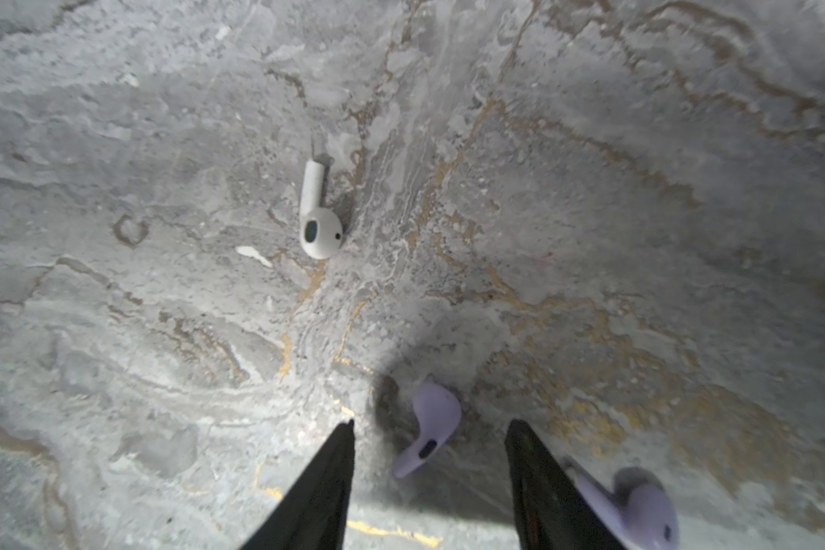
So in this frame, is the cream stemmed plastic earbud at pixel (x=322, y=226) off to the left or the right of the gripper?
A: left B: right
A
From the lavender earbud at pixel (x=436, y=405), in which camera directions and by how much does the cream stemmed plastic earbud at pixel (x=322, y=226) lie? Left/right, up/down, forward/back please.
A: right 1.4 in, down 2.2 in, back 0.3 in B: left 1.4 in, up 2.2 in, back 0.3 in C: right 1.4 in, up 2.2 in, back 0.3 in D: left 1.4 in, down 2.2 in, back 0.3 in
B
